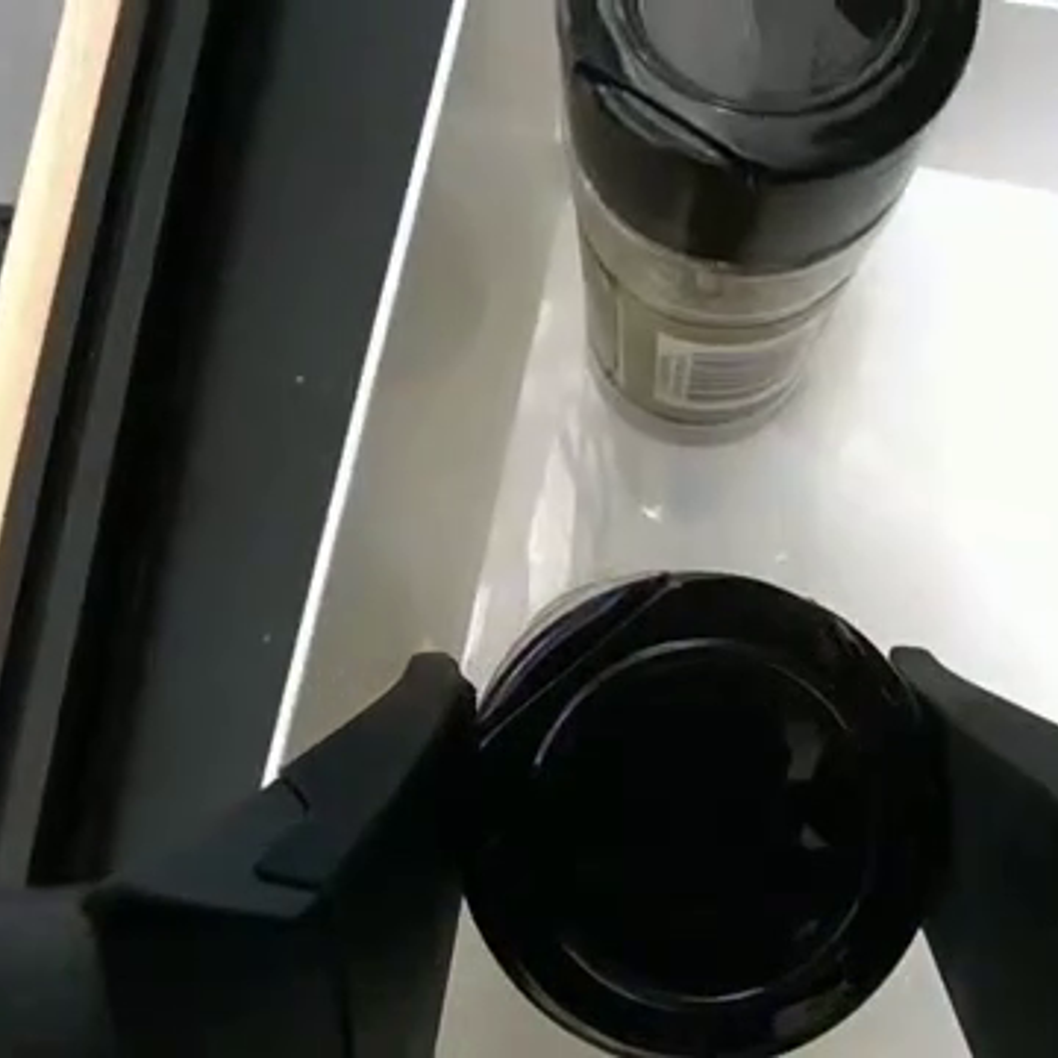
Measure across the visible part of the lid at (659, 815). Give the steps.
True size ≈ 4.1 cm
Opposite edges: (483, 815), (938, 815)
Apparent size = 938 - 483 = 455 px
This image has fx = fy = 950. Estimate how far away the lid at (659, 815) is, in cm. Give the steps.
Depth = focal length × true size / apparent size = 950 × 4.1 / 455 = 8.6 cm
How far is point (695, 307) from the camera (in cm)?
12.3
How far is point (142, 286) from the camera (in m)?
0.20
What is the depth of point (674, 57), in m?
0.09
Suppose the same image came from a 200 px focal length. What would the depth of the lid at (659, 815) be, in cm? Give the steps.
Depth = focal length × true size / apparent size = 200 × 4.1 / 455 = 1.8 cm
